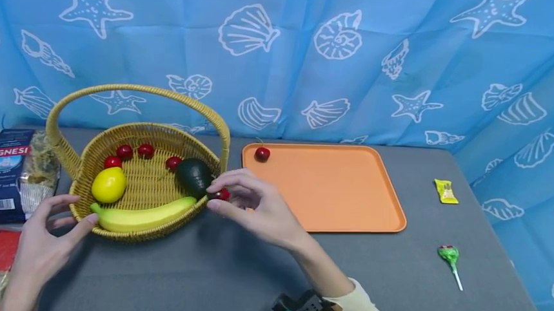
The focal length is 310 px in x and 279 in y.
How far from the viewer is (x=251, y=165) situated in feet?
2.16

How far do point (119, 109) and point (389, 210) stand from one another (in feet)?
1.90

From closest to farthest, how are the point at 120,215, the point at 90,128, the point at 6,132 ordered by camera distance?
the point at 120,215 → the point at 6,132 → the point at 90,128

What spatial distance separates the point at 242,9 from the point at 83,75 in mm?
317

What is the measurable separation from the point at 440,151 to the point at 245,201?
1.745 ft

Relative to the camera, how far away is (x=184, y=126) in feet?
2.17

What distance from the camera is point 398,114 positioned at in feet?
2.21

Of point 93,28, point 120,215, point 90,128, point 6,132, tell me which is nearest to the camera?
point 93,28

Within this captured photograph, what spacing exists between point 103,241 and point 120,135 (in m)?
0.23

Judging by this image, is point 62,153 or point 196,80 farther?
point 196,80

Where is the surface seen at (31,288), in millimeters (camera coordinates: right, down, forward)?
(-298, 180, 337)

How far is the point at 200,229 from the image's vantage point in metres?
0.55

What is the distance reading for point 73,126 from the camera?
2.077 feet

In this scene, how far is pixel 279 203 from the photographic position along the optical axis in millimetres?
412

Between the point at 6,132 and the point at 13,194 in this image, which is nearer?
the point at 13,194

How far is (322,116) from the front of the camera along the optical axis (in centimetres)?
65.5

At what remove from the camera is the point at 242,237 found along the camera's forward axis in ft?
1.81

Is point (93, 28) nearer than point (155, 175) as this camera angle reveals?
Yes

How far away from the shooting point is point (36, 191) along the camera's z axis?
0.49 meters

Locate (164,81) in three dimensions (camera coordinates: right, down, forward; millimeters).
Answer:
(-209, -153, 542)

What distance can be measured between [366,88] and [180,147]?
0.38 meters

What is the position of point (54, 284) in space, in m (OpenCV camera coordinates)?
(-0.349, 0.229, 0.442)

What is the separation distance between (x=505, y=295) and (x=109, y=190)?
69.3 centimetres
